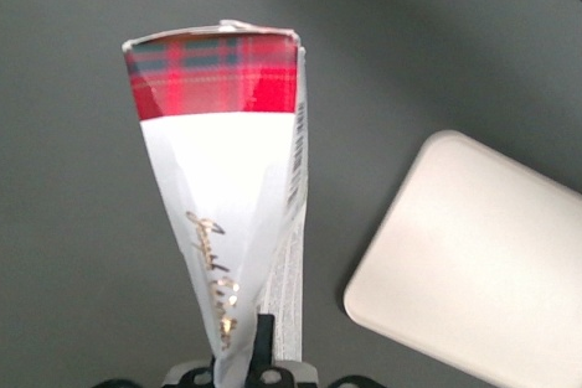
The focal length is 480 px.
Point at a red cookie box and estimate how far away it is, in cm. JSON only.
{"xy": [233, 202], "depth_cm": 12.0}
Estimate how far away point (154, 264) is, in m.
0.60
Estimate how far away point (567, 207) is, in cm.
60.3
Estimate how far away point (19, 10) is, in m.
0.53
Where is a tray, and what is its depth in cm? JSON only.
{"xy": [513, 263], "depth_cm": 61.5}
